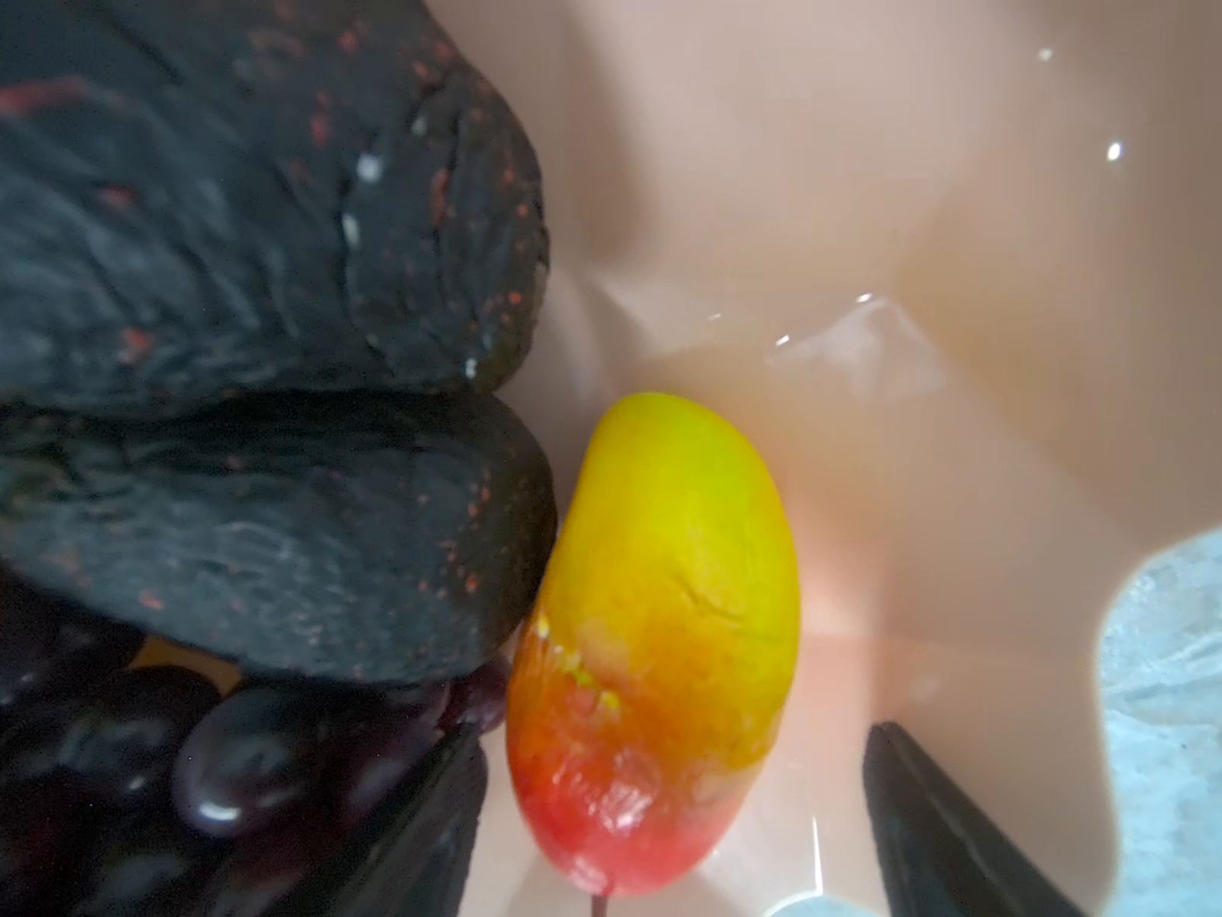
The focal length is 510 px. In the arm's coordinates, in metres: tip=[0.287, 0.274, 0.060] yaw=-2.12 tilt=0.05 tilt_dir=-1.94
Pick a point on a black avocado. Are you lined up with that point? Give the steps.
Black avocado: pixel (319, 536)
Going straight down, the gripper lands at: (685, 752)
Error right in the image ≈ -0.048 m
Error up in the image ≈ 0.050 m
Image right, in the arm's axes = (cos(yaw), sin(yaw)) = (cos(-2.12), sin(-2.12)) = (-0.522, -0.853)
Image up, in the arm's axes = (-sin(yaw), cos(yaw)) = (0.853, -0.522)
Move = error right · image right + error up · image up = -0.048 · (-0.522, -0.853) + 0.050 · (0.853, -0.522) = (0.068, 0.015) m
Goal = tip + move = (0.287, 0.274) + (0.068, 0.015) = (0.355, 0.289) m
Length of the move = √(0.068² + 0.015²) = 0.070 m
Lined up (within 0.02 m)? 0.070 ≥ 0.02, so no
